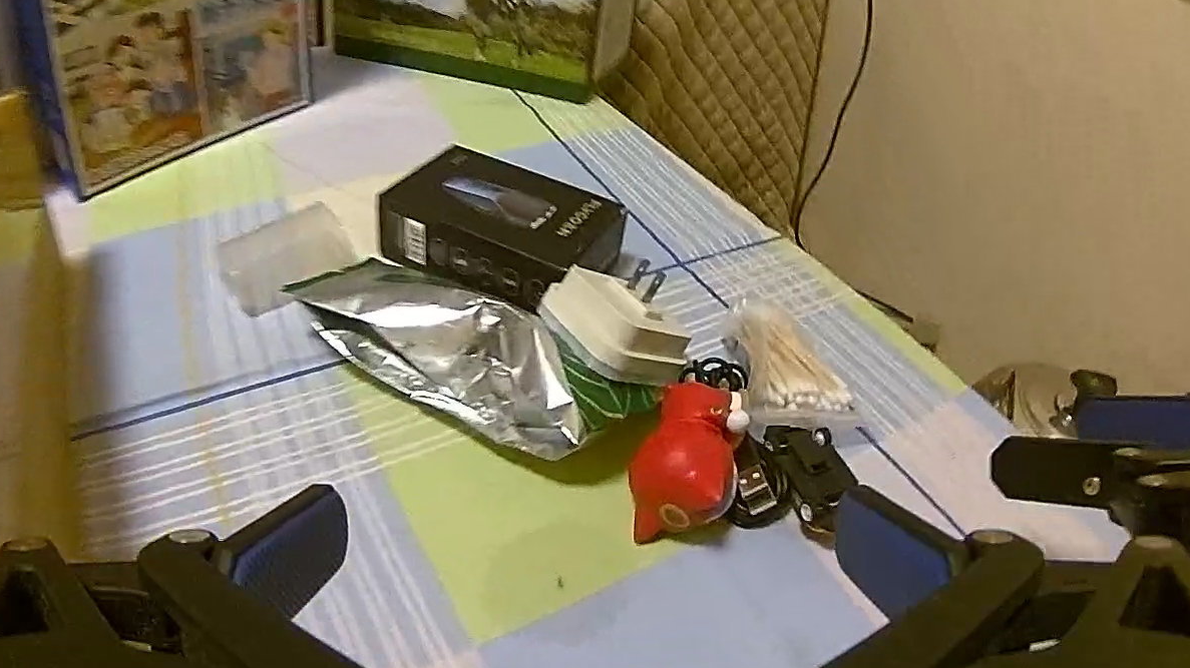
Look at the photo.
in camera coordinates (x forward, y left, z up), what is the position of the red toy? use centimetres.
(29.1, -3.5, -6.4)

